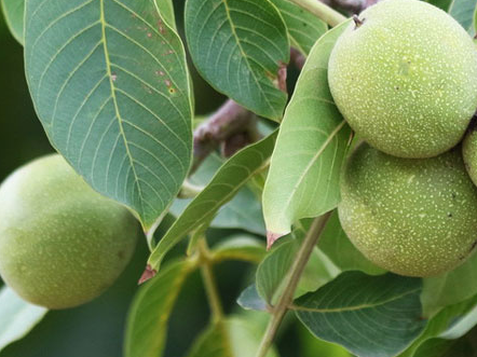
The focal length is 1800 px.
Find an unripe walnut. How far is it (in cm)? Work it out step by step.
Location: (407, 79)
Edge pixels: (367, 10), (447, 149)
Size in pixels = sqrt((447 - 367)**2 + (149 - 10)**2) = 160 px
Actual size ~ 4.2 cm
Distance from the camera = focal length * actual size / size in pixels = 1800 * 4.2 / 160 = 47.2 cm
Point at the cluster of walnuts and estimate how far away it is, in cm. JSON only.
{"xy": [385, 175], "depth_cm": 48.6}
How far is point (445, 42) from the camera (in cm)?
47.2
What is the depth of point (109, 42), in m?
0.484
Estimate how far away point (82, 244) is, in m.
0.566
